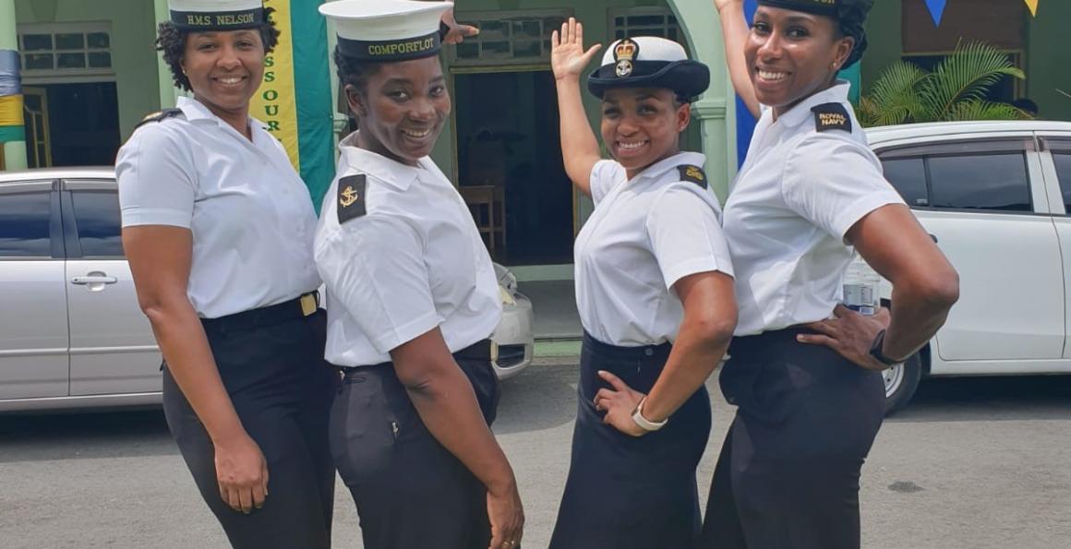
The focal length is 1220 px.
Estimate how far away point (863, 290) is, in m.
2.721
